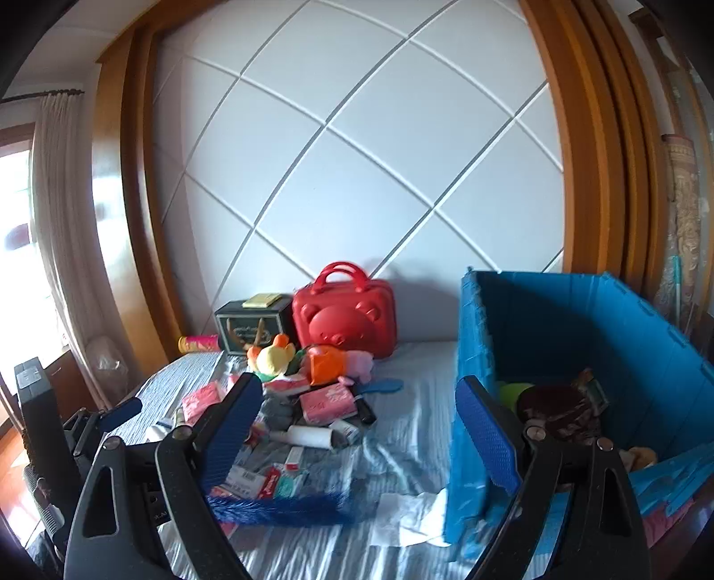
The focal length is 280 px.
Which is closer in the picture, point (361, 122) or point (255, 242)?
point (361, 122)

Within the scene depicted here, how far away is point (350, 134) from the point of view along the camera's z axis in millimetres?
717

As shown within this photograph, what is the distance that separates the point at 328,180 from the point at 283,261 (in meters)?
0.314

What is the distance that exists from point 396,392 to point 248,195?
0.779 meters

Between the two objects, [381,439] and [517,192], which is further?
[517,192]

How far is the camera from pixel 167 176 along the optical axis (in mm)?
842

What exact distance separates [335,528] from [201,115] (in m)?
1.280

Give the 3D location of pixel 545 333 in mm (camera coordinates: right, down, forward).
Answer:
(487, 83, 581)

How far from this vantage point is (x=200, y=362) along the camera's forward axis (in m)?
0.901

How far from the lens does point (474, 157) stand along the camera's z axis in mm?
679

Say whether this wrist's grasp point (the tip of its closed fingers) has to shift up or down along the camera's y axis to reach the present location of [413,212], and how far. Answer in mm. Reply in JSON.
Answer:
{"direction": "up", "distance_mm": 304}

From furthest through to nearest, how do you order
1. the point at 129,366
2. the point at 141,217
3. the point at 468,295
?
the point at 129,366 → the point at 141,217 → the point at 468,295

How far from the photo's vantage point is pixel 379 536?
32.4 centimetres

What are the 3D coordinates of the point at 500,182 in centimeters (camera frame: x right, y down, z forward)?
(43.5, -36.2, 69.0)

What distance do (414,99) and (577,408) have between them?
0.853 meters

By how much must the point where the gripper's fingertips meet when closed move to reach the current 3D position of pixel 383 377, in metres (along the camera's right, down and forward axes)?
(0.074, 0.176, 0.614)

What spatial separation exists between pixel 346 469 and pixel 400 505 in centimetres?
13.6

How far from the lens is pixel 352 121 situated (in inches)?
27.48

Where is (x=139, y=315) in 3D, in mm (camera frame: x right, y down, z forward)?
(-975, 62, 940)

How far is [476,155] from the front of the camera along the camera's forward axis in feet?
2.215

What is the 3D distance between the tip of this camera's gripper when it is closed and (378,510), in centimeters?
41.0

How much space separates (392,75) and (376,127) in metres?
0.193

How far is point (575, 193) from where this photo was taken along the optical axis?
1.814ft

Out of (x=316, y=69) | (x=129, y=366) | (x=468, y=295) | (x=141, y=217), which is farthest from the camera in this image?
(x=129, y=366)

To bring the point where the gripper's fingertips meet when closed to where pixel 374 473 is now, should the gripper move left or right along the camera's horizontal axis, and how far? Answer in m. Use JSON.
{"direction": "right", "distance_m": 0.033}

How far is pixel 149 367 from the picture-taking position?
106.0 cm

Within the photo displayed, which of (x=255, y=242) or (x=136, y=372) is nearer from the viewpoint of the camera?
(x=255, y=242)
